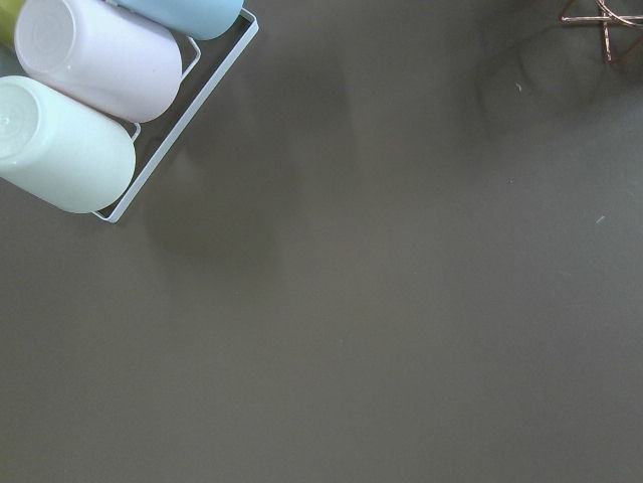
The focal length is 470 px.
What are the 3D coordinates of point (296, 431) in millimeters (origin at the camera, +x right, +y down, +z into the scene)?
(-21, 156, 392)

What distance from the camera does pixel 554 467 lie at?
0.381m

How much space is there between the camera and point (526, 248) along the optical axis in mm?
404

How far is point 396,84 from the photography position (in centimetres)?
42.6

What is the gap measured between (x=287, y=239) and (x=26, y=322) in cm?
24.1

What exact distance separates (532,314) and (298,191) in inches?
8.95

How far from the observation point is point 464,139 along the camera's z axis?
418mm

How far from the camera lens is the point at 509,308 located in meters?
0.398

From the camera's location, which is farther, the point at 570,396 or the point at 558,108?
the point at 558,108

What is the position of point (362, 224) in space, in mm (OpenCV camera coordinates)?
(35, -17, 412)

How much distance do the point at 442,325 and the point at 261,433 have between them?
0.178 meters

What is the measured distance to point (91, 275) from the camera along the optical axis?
0.414 metres

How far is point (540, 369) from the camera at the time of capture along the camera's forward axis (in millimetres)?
391

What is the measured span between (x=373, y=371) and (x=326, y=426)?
0.196ft

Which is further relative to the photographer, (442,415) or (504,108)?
(504,108)

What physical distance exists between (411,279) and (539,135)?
0.566 ft

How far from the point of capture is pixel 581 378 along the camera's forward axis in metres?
0.389

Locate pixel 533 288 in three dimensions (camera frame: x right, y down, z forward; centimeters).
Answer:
(18.1, 3.8, 40.0)

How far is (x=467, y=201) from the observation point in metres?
0.411

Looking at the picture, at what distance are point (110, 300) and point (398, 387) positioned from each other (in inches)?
10.28
